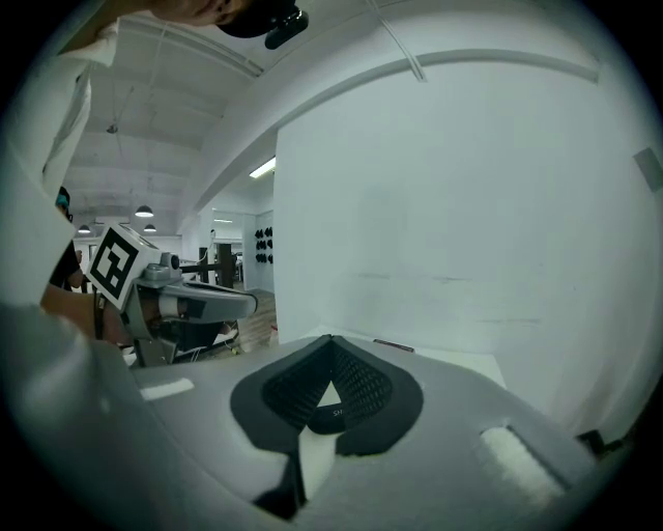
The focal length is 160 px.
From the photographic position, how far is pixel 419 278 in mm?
531

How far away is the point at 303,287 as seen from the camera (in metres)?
0.85

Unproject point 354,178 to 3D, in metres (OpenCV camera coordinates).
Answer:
(0.099, -0.373, 0.647)

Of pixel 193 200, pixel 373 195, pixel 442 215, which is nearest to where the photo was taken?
pixel 442 215

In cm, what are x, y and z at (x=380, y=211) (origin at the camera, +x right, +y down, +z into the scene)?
(19.3, -20.7, 59.6)

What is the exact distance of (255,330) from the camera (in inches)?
82.21

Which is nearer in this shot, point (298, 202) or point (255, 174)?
point (298, 202)

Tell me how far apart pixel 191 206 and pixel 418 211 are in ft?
13.05

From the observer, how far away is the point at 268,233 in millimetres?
3963

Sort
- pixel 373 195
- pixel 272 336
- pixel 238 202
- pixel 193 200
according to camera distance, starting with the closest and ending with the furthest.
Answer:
pixel 373 195 → pixel 272 336 → pixel 193 200 → pixel 238 202

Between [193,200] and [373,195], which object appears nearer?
[373,195]

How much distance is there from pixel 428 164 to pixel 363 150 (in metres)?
0.29

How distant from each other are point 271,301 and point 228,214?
271.4 cm

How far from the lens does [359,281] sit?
2.173ft

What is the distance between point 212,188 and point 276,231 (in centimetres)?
180.3

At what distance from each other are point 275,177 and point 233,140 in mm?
1079

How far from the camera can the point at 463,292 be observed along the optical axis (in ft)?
1.46

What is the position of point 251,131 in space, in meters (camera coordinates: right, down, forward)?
(-0.730, -1.182, 1.070)

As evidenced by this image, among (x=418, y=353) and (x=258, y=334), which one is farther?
(x=258, y=334)

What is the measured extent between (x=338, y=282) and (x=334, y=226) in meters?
0.26

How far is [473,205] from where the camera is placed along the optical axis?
1.341 ft

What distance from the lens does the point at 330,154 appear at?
0.70 metres

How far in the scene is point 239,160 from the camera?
4.209 feet
